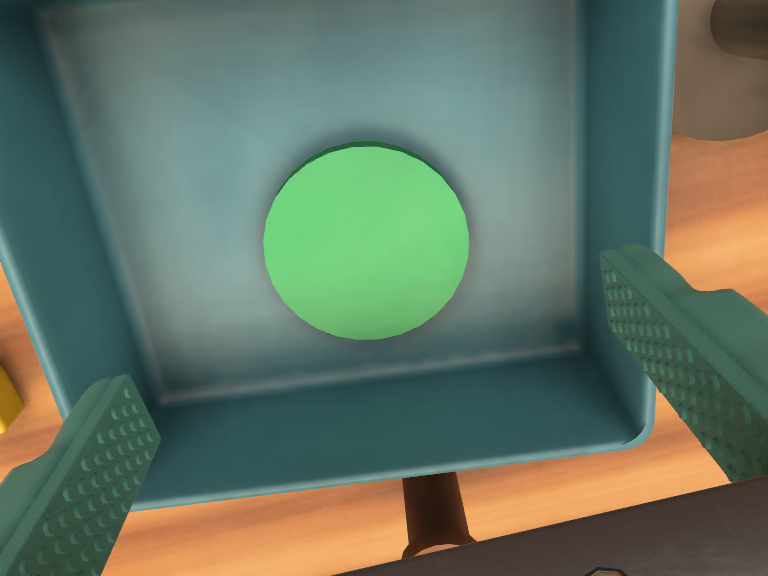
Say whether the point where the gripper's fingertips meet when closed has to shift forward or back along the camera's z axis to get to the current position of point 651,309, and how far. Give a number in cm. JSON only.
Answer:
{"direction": "back", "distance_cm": 3.3}

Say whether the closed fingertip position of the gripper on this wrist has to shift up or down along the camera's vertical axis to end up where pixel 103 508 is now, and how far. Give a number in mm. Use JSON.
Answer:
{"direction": "down", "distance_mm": 29}

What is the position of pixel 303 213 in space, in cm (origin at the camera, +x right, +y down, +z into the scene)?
(-2.4, -2.3, 19.6)

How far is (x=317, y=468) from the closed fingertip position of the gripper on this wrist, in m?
0.05

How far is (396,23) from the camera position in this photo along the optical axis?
0.599 ft

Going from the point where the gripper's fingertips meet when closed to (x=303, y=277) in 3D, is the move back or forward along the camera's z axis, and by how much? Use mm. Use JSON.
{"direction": "forward", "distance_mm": 52}

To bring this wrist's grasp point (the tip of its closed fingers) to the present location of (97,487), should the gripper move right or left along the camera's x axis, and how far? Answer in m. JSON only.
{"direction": "left", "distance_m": 0.053}

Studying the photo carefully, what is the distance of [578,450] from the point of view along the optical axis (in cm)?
18.2

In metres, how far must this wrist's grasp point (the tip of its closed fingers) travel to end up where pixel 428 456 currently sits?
0.05

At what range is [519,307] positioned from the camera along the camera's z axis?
8.68 inches

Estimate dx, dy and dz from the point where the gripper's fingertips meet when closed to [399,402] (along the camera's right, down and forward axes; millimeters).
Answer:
(9, 23, 61)

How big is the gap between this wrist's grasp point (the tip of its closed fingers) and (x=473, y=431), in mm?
59

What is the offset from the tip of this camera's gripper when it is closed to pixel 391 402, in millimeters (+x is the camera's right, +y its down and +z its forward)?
(6, 23, 61)

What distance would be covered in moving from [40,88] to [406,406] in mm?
141

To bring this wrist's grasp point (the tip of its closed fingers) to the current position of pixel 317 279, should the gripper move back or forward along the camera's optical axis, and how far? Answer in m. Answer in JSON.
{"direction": "forward", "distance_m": 0.052}

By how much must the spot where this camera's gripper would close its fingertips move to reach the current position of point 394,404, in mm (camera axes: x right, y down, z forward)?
(7, 24, 60)

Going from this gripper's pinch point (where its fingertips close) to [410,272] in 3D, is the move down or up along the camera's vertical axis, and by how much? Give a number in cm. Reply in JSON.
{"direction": "up", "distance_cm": 1.9}

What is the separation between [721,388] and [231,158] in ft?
0.49

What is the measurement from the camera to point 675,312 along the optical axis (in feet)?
0.37

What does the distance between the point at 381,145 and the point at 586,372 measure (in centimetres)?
10.1
